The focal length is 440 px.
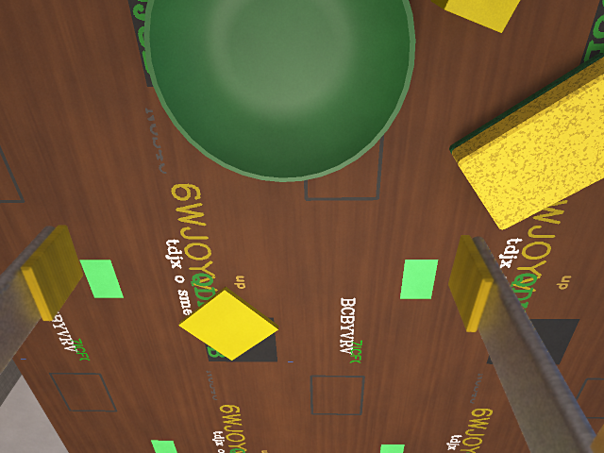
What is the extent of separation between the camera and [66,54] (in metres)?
0.271

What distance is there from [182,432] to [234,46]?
42.8cm

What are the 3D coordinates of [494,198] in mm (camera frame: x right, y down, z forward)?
(126, -18, 287)

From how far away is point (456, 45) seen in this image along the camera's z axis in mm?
260

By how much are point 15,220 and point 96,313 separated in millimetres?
107

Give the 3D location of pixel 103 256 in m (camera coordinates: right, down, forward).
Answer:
(-0.163, 0.024, 0.359)

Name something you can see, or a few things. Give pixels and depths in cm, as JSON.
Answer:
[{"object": "bowl", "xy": [280, 78], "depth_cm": 27.1}, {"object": "tile", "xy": [228, 324], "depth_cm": 39.2}, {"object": "sponge", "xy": [539, 146], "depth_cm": 26.6}]

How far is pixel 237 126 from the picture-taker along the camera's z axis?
0.282 m

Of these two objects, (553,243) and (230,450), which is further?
(230,450)

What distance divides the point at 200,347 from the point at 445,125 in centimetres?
29.4

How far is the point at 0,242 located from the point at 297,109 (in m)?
0.267

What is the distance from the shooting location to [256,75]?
0.270 meters

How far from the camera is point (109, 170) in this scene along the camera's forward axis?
12.39 inches

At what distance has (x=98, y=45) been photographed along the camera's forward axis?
0.267 metres

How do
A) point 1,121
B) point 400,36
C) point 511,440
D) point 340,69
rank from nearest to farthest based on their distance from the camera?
point 400,36 → point 340,69 → point 1,121 → point 511,440

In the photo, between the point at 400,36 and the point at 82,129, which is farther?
the point at 82,129

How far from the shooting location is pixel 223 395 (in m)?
0.459

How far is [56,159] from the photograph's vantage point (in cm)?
31.1
